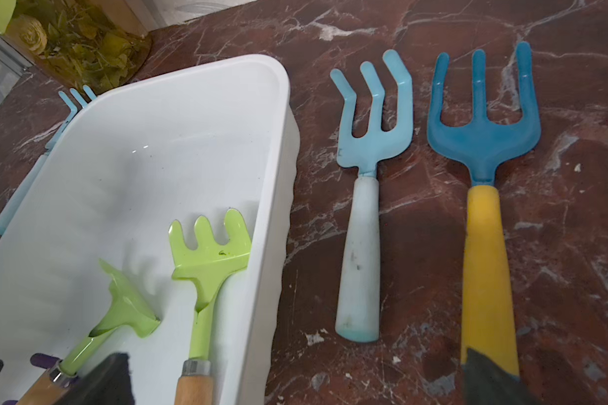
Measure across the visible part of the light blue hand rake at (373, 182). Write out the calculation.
True span ≈ 20.2 cm
Endpoints: (371, 63), (376, 339)
Apparent span = √((376 - 371)² + (339 - 63)²) = 276 px
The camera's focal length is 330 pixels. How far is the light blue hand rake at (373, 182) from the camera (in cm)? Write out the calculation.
Distance = focal length · true span / apparent span = 330 · 20.2 / 276 = 24.2 cm
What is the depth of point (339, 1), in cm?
39.6
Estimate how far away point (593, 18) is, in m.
0.259
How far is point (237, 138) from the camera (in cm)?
33.4
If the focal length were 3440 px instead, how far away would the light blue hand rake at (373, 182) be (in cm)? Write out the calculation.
Distance = focal length · true span / apparent span = 3440 · 20.2 / 276 = 251.8 cm
